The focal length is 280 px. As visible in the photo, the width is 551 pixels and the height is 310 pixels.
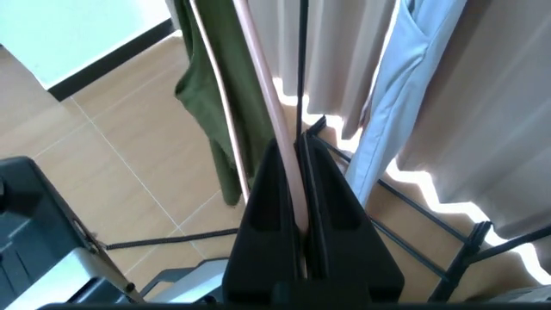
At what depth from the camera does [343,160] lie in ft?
3.80

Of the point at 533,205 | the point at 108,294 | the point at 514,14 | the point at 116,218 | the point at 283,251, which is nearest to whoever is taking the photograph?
the point at 283,251

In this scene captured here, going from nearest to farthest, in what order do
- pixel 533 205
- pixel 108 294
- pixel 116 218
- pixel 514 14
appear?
pixel 108 294
pixel 514 14
pixel 533 205
pixel 116 218

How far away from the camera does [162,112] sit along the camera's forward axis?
4.596 feet

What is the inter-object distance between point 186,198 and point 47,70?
112.9 centimetres

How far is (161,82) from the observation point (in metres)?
1.50

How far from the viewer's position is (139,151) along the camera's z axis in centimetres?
129.7

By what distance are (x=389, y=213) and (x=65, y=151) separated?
1.49 meters

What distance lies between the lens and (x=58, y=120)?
1440 millimetres

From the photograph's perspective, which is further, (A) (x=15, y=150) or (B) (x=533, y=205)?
(A) (x=15, y=150)

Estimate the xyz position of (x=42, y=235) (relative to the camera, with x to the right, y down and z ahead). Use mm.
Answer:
(-304, 104, 360)

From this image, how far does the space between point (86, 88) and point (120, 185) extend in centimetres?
69.2

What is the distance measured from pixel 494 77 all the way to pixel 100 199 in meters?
1.44

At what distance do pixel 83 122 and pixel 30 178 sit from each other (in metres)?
1.20

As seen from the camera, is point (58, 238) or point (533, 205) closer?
point (58, 238)

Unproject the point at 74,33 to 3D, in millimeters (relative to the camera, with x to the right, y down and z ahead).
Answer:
(-1089, -665, 1495)

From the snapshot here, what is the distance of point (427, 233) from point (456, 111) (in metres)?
0.44

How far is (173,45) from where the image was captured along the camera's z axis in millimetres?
1619

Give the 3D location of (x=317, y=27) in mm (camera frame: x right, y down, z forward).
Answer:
(134, -407, 888)

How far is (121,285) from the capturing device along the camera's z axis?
13.15 inches

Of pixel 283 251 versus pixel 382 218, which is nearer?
pixel 283 251

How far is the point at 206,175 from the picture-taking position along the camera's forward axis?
1207 mm

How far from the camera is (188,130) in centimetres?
133.2
